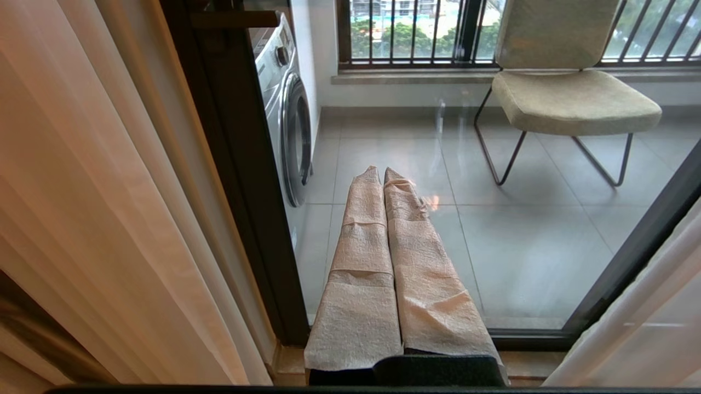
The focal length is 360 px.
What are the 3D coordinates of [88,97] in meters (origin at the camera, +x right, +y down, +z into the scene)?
(-0.280, -0.123, 0.382)

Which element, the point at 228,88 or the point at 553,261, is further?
the point at 553,261

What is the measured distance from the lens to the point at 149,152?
46.1cm

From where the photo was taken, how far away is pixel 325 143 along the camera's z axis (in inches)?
70.73

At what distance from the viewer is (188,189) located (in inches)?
22.10

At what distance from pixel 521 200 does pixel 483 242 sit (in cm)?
29.6

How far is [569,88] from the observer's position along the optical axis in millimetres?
1478

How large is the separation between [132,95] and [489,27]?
1.76 m

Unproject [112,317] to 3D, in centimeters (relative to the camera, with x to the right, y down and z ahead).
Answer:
(-36.4, 15.7, 55.1)

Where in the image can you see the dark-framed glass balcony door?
(241, 181)

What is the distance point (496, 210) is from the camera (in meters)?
1.50

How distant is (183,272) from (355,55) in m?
1.59

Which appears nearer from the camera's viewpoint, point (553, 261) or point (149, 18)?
point (149, 18)

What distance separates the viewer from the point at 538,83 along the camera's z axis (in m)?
1.53

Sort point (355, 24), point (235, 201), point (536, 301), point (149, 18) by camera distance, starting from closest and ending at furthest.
1. point (149, 18)
2. point (235, 201)
3. point (536, 301)
4. point (355, 24)

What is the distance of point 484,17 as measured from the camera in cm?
170.6

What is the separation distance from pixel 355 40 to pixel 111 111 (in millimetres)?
1608

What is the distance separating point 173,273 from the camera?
21.24 inches
